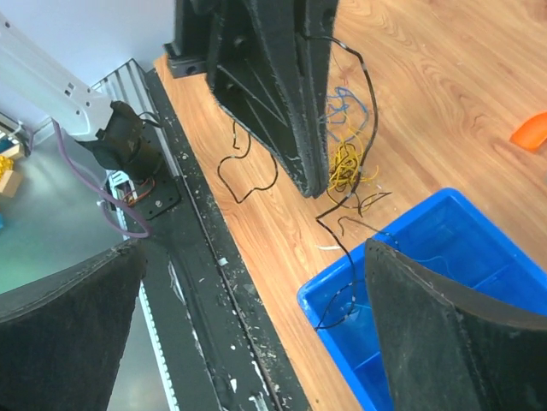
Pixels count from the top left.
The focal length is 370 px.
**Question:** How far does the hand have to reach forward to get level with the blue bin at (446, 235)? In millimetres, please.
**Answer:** 164mm.

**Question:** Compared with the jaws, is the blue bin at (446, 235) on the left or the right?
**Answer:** Right.

